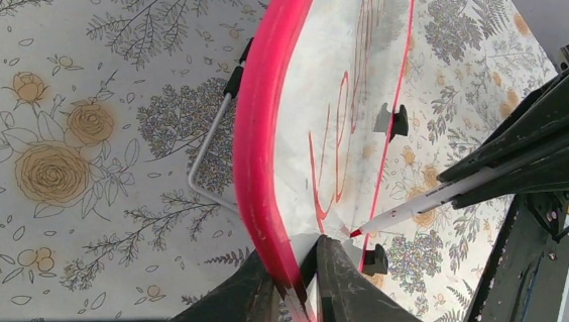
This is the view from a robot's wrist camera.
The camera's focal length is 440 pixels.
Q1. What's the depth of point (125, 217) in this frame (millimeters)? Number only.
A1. 279

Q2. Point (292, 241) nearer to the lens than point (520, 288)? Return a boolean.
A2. True

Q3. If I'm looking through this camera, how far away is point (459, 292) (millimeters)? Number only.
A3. 423

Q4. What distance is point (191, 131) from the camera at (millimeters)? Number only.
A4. 324

